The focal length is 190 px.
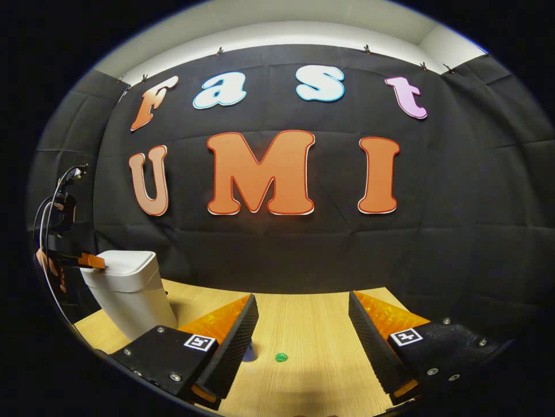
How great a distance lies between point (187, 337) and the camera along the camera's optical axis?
0.215 ft

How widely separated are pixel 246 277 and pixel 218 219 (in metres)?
0.281

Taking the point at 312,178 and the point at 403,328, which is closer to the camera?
the point at 403,328

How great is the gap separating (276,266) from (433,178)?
28.83 inches

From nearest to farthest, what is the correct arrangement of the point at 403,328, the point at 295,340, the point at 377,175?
the point at 403,328, the point at 295,340, the point at 377,175

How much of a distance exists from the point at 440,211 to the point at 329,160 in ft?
1.698

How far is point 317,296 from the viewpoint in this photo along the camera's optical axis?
0.664 metres

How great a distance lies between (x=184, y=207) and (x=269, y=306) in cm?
52.8

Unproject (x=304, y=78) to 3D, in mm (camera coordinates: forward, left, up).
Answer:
(544, -86, 573)

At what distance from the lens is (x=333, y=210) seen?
586 millimetres

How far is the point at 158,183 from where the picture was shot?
24.57 inches

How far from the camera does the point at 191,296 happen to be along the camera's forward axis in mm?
640

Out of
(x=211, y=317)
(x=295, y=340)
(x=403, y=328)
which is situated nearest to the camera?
(x=403, y=328)

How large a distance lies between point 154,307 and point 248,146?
606 millimetres

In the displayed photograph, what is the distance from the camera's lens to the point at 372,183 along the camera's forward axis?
1.822 feet

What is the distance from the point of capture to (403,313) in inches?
3.13

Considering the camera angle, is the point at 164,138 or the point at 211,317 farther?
the point at 164,138

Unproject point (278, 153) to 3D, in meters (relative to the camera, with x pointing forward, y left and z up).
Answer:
(0.570, -0.002, 0.201)

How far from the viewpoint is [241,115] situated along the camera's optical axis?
0.580 meters

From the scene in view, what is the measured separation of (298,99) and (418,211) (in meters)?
0.642

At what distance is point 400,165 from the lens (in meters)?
0.537

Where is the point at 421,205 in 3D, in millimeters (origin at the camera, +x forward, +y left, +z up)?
(545, -542, 16)

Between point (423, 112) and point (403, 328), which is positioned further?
point (423, 112)
